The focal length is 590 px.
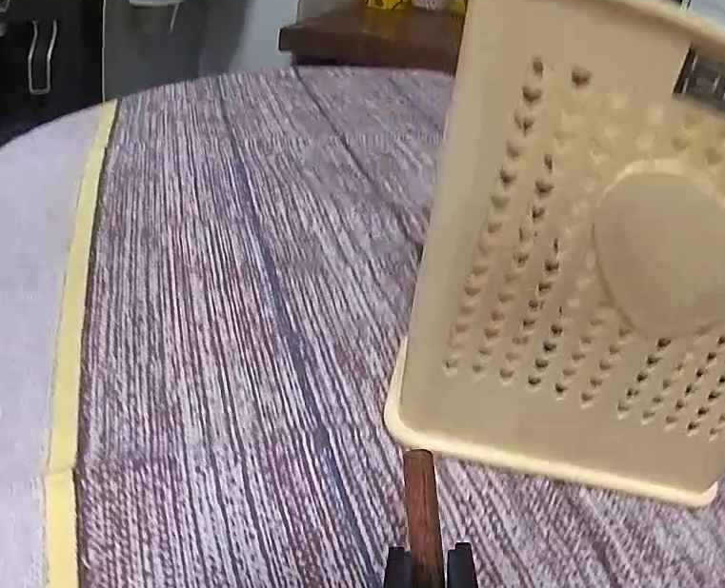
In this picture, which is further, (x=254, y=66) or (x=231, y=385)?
(x=254, y=66)

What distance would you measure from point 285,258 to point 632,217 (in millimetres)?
176

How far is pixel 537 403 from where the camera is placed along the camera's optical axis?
0.174 m

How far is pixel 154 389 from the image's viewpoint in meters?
0.201

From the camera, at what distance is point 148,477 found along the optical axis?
0.561 feet

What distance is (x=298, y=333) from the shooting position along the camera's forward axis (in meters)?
0.235

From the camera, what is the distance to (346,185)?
0.347 m

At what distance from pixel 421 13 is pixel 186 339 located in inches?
35.38

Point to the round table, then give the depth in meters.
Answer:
(235, 305), 0.246 meters

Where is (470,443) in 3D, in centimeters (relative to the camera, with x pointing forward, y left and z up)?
(19.1, -3.6, -5.1)

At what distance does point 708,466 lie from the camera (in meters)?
0.174

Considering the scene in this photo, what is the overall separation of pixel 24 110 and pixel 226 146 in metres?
0.556

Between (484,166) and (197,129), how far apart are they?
1.040 feet

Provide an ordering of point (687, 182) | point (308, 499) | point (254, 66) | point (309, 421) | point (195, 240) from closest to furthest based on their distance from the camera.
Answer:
1. point (687, 182)
2. point (308, 499)
3. point (309, 421)
4. point (195, 240)
5. point (254, 66)

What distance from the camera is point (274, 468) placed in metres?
0.181

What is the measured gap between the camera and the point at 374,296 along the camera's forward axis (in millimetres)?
260

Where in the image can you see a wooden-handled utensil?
(424, 506)

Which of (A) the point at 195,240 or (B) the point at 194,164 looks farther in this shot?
(B) the point at 194,164

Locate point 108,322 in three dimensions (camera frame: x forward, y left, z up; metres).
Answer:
(0.229, 0.106, -0.008)
